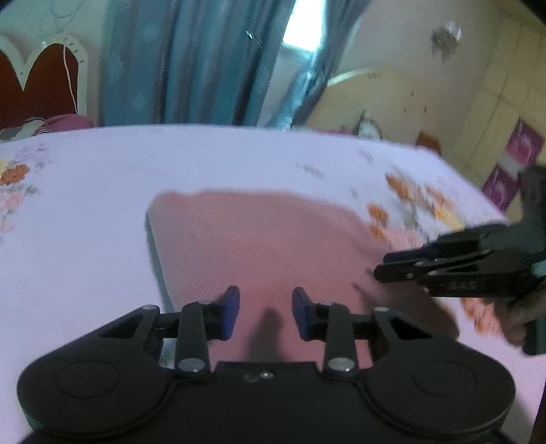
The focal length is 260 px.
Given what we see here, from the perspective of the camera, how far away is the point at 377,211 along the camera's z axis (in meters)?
0.405

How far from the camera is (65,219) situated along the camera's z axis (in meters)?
0.215

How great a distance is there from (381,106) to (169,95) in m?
1.425

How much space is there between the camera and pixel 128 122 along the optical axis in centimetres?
103.2

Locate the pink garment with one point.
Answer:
(259,239)

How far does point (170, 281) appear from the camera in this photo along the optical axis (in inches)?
6.89

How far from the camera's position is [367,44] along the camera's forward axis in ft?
3.992

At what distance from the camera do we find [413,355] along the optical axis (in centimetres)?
5.9

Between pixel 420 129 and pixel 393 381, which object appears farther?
pixel 420 129

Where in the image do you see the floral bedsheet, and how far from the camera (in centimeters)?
(85,205), 24.0 centimeters

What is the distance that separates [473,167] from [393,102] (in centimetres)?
142.4

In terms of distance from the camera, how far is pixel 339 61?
1276 mm

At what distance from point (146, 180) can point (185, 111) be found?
1.053 meters

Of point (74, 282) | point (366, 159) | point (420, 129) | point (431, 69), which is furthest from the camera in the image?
point (420, 129)

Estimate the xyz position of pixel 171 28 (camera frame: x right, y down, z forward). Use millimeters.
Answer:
(-443, -937, 813)

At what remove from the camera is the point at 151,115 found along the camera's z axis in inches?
41.96

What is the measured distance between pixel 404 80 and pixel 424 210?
1608 millimetres

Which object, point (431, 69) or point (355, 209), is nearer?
point (355, 209)

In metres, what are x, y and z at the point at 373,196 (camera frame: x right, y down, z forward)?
(0.198, -0.068, 0.442)
